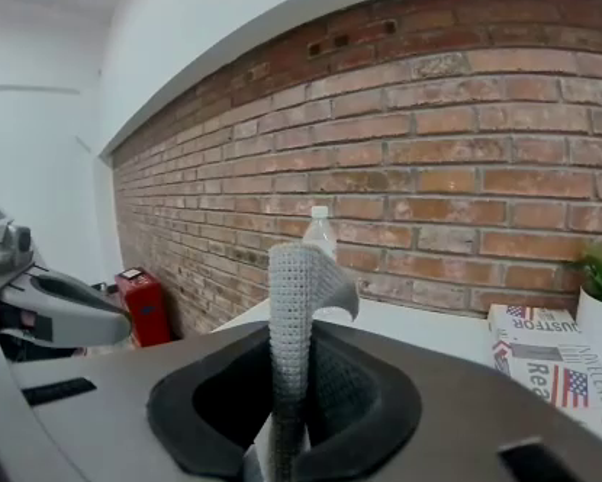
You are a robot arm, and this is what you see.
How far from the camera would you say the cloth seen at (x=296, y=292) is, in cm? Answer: 9.2 centimeters.
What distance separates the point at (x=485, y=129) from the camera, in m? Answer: 0.307 meters.
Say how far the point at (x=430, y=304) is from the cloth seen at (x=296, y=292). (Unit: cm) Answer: 46.1 centimeters.
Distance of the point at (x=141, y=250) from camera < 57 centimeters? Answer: No.
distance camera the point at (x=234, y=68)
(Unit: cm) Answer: 59.5 centimeters.
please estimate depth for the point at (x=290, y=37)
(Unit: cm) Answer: 46.0 centimeters.
